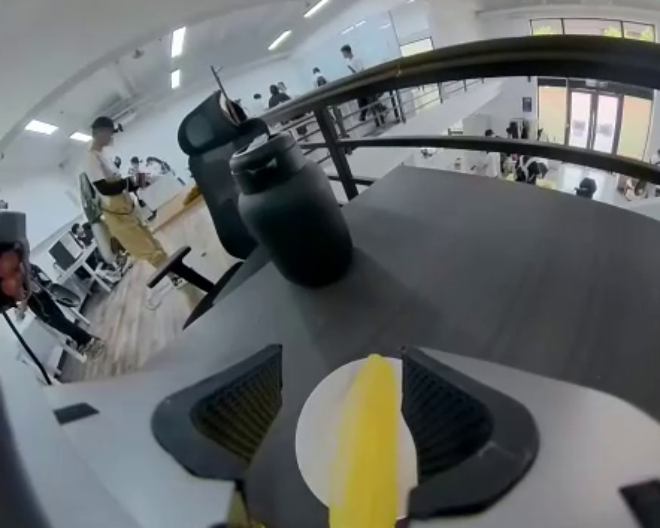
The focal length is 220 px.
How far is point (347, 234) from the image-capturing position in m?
0.344

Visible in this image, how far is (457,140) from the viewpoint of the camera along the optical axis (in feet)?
1.580

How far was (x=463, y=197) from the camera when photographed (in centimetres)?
37.1

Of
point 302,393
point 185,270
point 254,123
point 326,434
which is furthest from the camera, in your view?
point 185,270

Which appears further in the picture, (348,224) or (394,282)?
(348,224)

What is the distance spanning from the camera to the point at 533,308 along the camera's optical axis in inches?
7.82

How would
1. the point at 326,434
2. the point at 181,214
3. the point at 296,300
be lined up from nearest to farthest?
the point at 326,434
the point at 296,300
the point at 181,214

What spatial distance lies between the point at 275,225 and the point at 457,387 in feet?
0.864

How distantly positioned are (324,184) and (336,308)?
0.548 ft

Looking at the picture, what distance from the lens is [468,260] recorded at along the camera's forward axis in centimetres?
27.8

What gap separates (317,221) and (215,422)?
0.851ft

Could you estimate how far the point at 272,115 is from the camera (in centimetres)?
103.4

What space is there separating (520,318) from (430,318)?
0.101 m

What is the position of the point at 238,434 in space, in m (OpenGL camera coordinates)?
(-0.032, -0.060, -0.066)

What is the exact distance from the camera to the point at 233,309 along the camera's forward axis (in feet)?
1.221

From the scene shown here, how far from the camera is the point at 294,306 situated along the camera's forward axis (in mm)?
331

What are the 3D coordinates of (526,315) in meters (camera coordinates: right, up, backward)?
(0.213, -0.061, -0.198)

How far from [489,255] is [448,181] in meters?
0.228

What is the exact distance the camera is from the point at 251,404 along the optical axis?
0.241 feet

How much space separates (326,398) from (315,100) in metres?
0.916

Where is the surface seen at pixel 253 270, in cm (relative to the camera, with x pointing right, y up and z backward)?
(-19.4, -1.8, -55.7)
